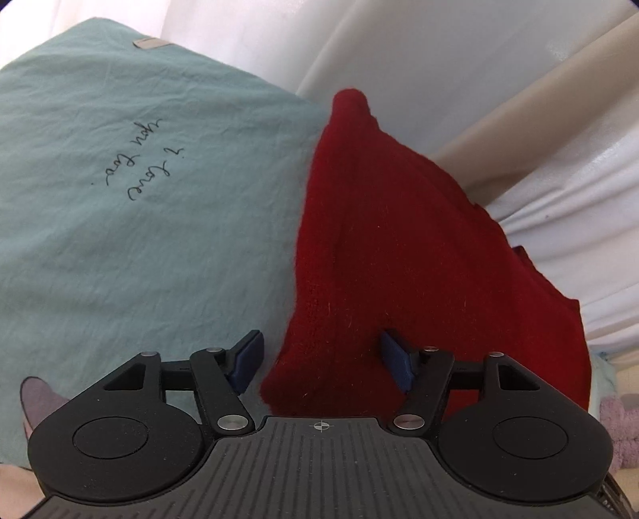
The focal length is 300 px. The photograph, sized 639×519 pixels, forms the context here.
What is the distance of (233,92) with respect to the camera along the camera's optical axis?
0.234m

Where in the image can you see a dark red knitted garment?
(399,248)

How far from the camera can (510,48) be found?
0.592 ft

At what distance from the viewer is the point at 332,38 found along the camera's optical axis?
235 mm

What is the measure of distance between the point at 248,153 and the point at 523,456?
9.24 inches

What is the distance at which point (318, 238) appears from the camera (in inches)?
6.02

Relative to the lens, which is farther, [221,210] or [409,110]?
[409,110]

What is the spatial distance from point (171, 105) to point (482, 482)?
277 millimetres

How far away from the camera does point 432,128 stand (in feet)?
0.959

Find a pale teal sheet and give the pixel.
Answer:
(120,240)

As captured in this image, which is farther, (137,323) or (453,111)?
(453,111)

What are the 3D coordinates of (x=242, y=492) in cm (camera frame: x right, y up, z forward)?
(-1.3, -4.1, 4.0)

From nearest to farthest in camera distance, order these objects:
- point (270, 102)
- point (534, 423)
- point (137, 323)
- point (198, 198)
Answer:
point (534, 423) → point (137, 323) → point (198, 198) → point (270, 102)

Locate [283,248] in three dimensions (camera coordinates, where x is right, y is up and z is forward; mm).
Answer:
(-22, 7, 193)

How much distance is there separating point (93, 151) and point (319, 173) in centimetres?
15.9

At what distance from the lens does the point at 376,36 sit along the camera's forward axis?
0.223m

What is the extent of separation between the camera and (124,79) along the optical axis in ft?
0.615

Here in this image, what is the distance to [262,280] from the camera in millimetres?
177
